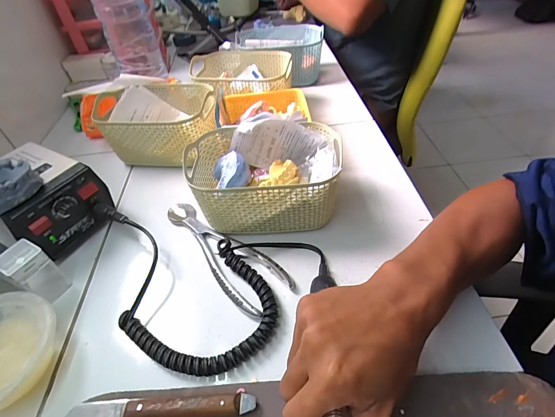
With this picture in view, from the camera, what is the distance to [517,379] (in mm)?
249

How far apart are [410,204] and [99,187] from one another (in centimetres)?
38.3

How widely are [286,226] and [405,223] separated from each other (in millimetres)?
143

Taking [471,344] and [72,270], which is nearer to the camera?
[471,344]

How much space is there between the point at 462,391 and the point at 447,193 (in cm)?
149.5

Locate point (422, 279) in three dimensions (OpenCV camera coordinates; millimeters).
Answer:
(113, 55, 245)

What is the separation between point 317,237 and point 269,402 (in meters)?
0.172

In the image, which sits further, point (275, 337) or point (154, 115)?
point (154, 115)

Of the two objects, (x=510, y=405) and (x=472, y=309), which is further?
(x=472, y=309)

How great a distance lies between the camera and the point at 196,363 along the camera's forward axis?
0.269m

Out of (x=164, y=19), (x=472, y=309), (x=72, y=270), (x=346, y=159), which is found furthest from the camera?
(x=164, y=19)

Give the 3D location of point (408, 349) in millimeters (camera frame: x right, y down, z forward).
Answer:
(88, 95, 212)

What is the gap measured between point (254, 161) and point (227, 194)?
113 mm

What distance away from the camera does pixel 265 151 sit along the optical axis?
1.346 ft

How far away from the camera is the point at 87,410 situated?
0.251 m

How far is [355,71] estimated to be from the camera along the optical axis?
101.9 cm

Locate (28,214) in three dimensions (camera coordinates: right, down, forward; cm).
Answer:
(-25.6, 0.7, 32.4)

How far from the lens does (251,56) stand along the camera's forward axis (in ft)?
1.905

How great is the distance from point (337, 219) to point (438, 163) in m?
1.418

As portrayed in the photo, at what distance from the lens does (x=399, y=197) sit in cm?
40.0

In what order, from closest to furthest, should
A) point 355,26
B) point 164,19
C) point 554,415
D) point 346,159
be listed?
1. point 554,415
2. point 346,159
3. point 355,26
4. point 164,19

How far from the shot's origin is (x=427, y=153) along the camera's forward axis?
1.569 metres

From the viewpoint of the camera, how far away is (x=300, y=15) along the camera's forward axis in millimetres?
948
